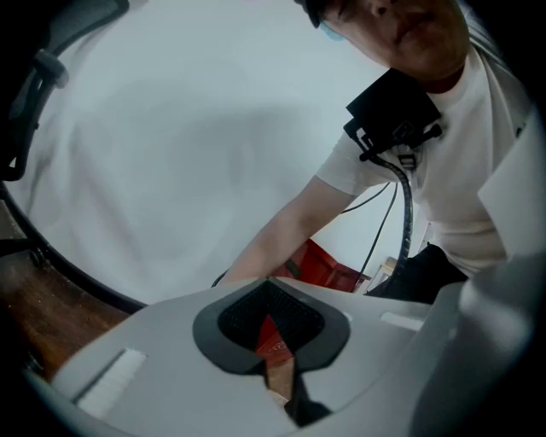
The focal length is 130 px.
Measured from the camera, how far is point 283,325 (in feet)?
0.27

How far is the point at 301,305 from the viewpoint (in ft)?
0.22

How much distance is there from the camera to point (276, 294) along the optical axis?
90 mm

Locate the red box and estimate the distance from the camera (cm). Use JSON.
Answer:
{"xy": [328, 265], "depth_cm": 22.7}

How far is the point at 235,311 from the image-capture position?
0.216ft

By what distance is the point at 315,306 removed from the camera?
63 mm

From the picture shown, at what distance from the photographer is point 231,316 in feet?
0.20
